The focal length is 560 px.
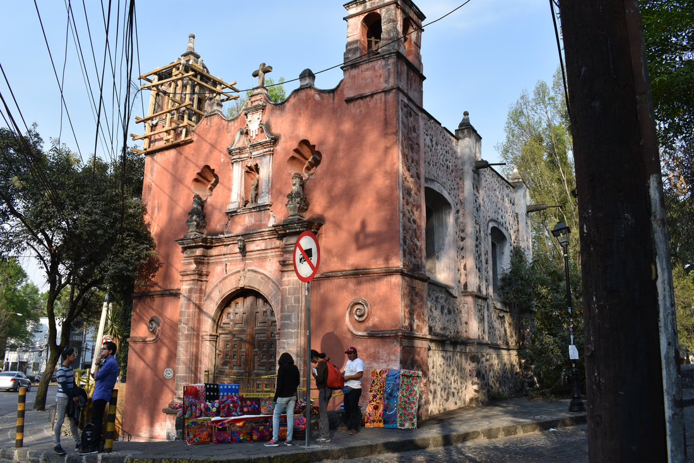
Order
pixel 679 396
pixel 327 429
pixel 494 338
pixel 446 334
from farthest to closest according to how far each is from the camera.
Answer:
pixel 494 338, pixel 446 334, pixel 327 429, pixel 679 396

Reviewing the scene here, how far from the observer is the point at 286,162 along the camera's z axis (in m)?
13.8

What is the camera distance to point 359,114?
12.7m

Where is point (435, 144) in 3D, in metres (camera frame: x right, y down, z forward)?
(2.20, -2.17, 13.91)

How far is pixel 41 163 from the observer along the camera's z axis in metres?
16.1

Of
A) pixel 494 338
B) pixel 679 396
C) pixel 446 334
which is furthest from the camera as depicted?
pixel 494 338

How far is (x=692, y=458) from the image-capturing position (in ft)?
23.2

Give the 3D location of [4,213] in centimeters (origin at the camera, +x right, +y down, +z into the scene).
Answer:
(-1038, -53, 1686)

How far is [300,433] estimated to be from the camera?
29.0ft

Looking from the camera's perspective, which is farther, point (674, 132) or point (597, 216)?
point (674, 132)

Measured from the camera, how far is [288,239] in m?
12.9

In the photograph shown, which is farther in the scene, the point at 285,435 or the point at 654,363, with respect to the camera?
the point at 285,435

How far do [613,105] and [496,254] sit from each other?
51.7 ft

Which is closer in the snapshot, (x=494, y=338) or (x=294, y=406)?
(x=294, y=406)

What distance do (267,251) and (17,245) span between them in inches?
353

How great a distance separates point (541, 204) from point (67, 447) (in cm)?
1647

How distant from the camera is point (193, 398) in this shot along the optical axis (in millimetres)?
9148

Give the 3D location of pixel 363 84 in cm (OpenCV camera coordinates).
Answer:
(38, -335, 1274)

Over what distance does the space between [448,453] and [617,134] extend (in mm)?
6412

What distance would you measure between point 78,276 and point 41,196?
95.9 inches

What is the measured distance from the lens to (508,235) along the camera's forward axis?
18469 millimetres

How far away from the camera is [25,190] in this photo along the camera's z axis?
1625 centimetres

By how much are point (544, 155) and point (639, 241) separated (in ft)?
89.8
